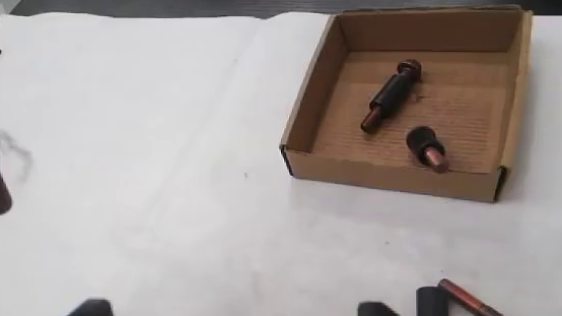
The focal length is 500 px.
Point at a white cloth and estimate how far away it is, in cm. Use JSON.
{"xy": [159, 205], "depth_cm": 43.0}
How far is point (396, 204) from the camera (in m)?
0.363
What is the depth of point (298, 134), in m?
0.391
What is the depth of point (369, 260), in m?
0.345
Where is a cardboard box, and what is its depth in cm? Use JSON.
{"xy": [471, 51], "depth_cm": 42.0}
